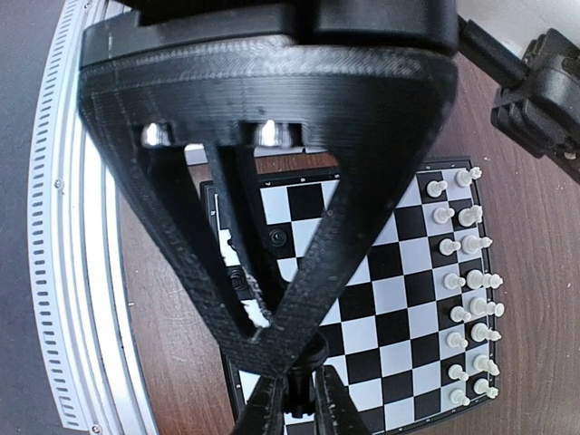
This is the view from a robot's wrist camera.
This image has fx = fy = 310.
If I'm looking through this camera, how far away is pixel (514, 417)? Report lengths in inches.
approx. 11 inches
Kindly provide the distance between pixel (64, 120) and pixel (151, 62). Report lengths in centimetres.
approx. 35 centimetres
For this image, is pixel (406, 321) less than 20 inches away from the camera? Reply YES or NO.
YES
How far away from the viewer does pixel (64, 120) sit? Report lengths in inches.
approx. 11 inches
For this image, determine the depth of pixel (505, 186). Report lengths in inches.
approx. 12 inches
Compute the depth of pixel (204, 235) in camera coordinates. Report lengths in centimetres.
approx. 7 centimetres
